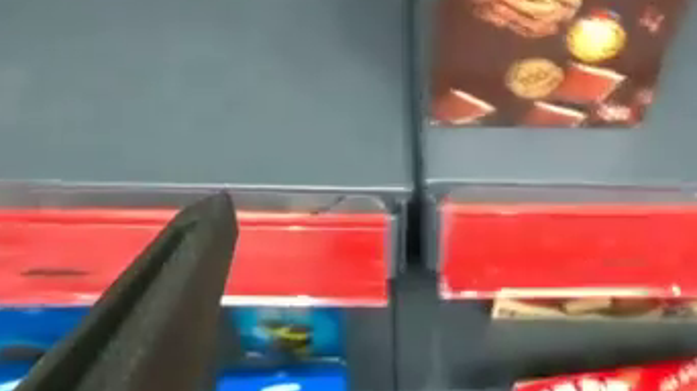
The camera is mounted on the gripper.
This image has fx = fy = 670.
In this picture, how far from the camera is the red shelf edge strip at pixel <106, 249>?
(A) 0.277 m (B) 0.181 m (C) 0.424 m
(A) 0.277 m
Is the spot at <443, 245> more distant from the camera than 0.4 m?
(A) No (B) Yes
(A) No
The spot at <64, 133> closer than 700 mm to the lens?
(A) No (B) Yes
(B) Yes
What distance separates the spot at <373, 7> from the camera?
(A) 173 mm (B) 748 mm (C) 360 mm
(C) 360 mm
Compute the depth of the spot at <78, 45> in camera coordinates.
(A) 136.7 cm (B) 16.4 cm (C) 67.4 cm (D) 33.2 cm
(D) 33.2 cm
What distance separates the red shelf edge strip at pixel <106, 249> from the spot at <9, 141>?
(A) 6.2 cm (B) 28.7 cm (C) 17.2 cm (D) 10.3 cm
(A) 6.2 cm
